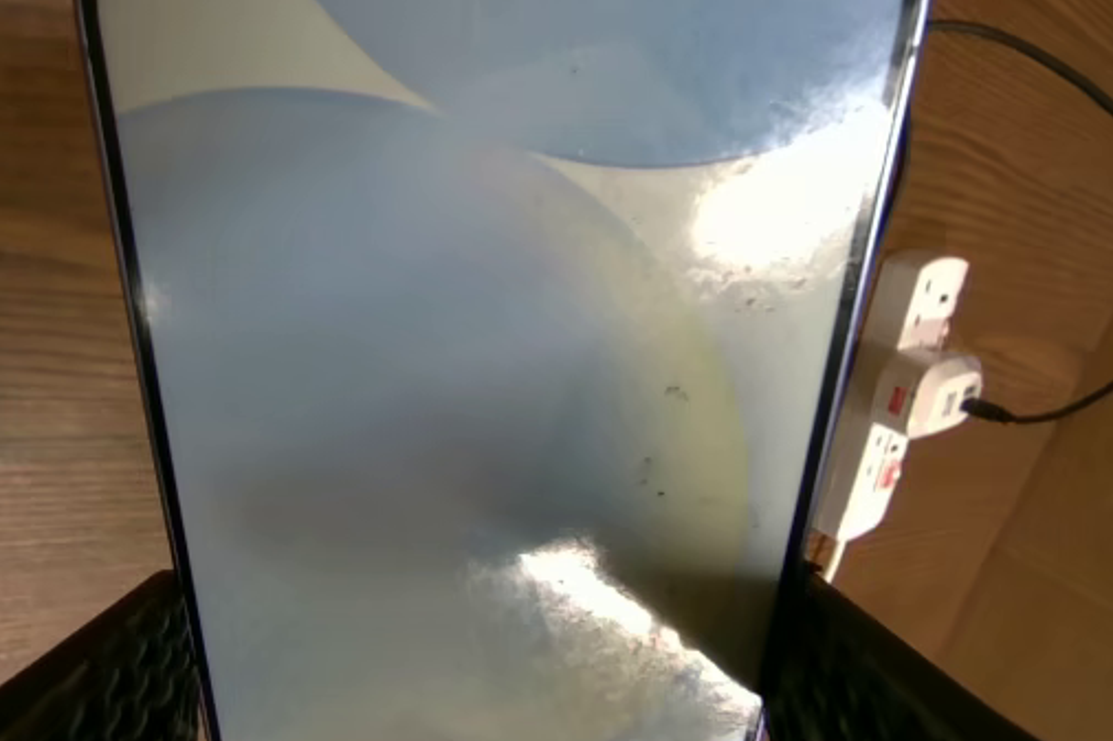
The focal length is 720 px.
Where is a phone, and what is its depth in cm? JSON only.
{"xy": [500, 183], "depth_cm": 7.3}
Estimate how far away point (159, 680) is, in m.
0.087
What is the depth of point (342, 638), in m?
0.093
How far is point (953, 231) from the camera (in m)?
0.472
